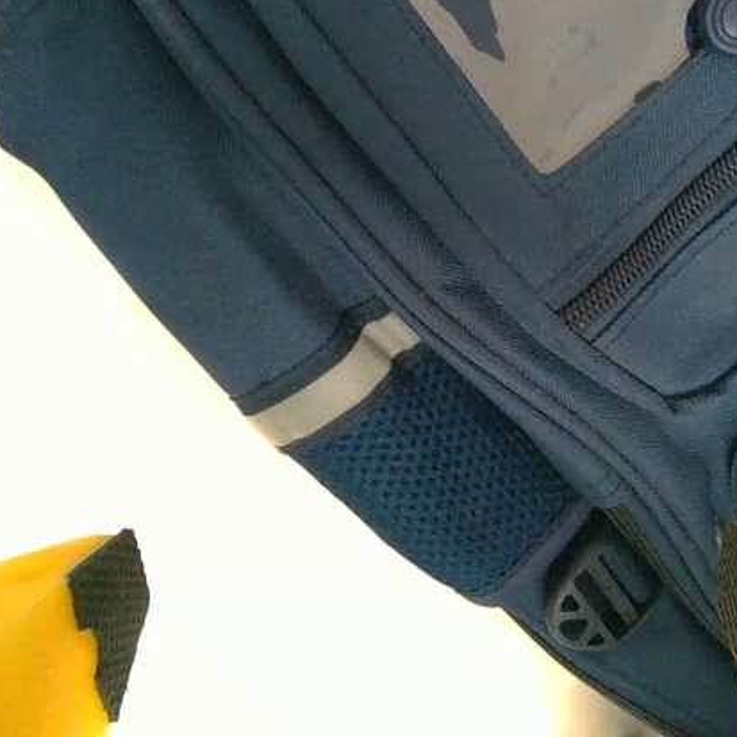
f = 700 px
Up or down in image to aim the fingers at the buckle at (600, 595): down
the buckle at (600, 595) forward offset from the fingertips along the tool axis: 7 cm
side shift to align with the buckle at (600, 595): 5 cm to the right
